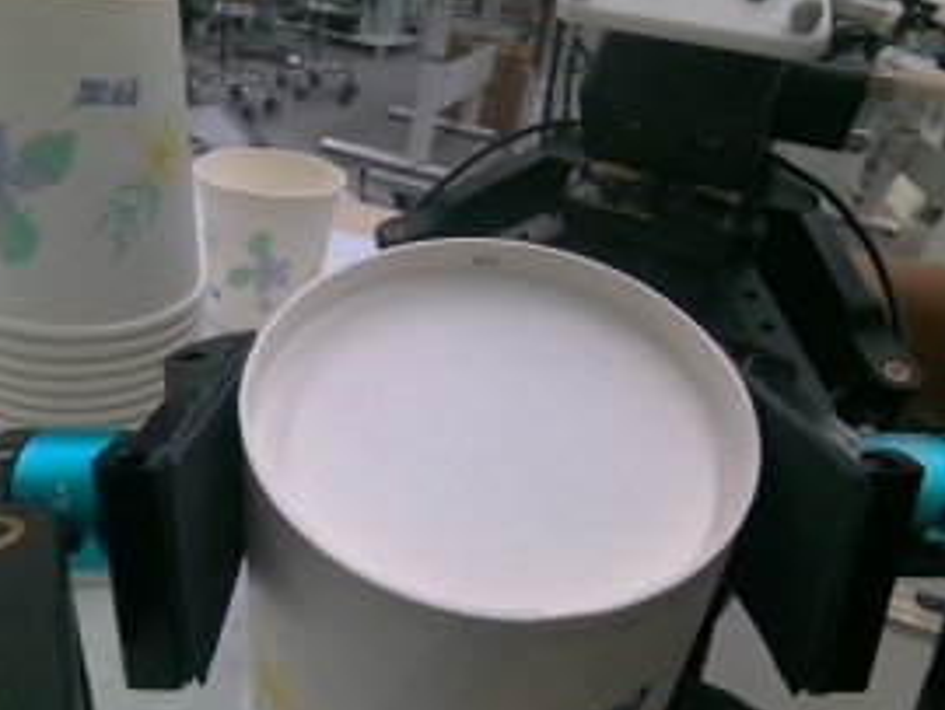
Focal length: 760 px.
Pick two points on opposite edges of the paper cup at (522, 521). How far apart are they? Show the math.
Actual size ~ 5.1 cm
Edge pixels: (250, 521), (740, 521)
Apparent size = 740 - 250 = 490 px
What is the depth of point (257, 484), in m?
0.080
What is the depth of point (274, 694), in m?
0.094
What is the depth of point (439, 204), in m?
0.200
